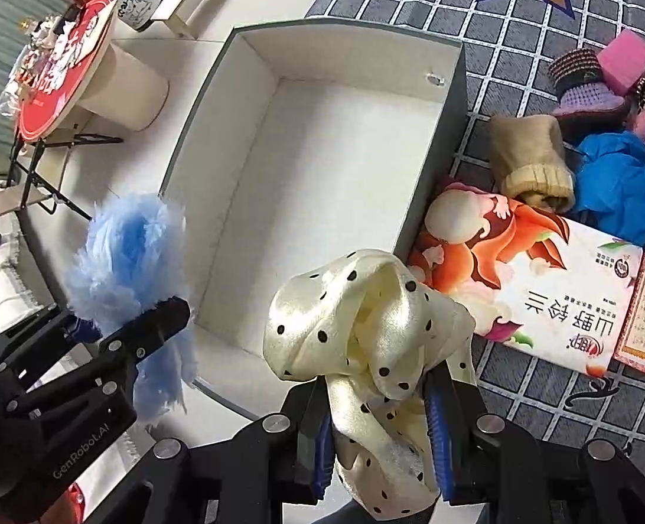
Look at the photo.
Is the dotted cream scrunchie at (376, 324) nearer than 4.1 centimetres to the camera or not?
No
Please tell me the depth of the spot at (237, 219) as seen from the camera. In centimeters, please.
36.1
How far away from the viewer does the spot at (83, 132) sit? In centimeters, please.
152.6
